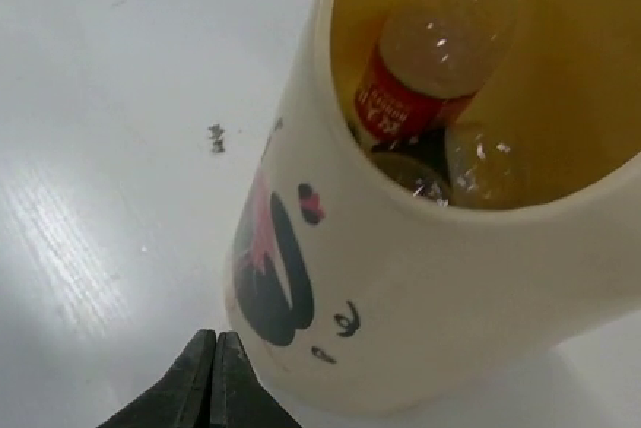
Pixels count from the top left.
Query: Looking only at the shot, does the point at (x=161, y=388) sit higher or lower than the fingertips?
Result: lower
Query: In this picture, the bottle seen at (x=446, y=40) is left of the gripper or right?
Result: right
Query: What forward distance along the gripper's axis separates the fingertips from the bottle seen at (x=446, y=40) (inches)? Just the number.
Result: 7.0
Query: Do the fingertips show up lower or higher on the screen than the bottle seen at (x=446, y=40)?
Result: lower
